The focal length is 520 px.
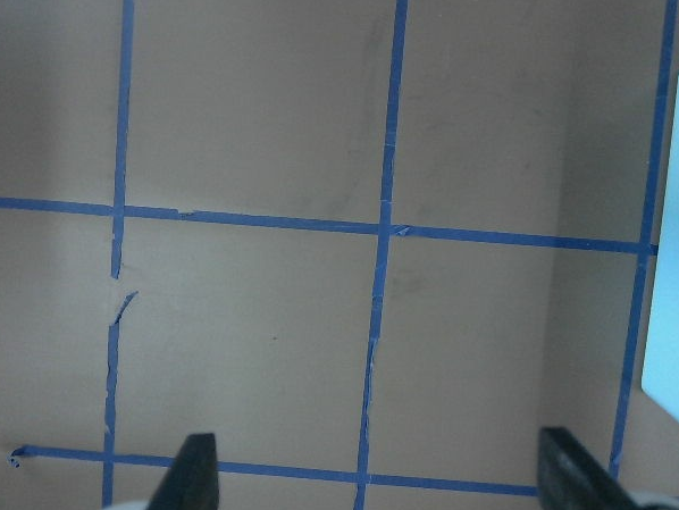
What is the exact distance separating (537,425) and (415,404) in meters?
0.12

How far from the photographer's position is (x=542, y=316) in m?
0.49

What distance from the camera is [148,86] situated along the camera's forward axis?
475 mm

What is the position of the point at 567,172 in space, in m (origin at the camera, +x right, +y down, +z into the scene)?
(0.208, -0.076, 0.478)

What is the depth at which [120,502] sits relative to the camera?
520mm

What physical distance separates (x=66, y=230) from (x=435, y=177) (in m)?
0.35

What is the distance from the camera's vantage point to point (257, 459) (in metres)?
0.51

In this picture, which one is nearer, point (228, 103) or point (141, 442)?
point (228, 103)

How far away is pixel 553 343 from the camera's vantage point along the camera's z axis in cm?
49.6

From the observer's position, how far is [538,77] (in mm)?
468

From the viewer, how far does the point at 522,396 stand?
1.646 ft

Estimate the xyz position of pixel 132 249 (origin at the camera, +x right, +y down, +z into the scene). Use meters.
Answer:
(-0.194, -0.005, 0.492)

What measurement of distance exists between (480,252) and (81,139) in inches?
15.11

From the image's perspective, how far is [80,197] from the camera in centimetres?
48.7

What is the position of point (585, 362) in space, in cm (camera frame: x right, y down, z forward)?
(23.2, 10.2, 49.7)

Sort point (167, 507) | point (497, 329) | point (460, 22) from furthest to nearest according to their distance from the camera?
point (497, 329) > point (460, 22) > point (167, 507)

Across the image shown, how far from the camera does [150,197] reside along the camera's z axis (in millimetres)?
486

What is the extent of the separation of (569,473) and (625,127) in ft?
1.43

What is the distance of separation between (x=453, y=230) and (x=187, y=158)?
9.98 inches

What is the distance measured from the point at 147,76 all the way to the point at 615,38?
42.3 cm

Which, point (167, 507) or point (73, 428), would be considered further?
point (73, 428)

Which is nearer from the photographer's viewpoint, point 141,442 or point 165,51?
point 165,51

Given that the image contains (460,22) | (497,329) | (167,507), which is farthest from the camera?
(497,329)
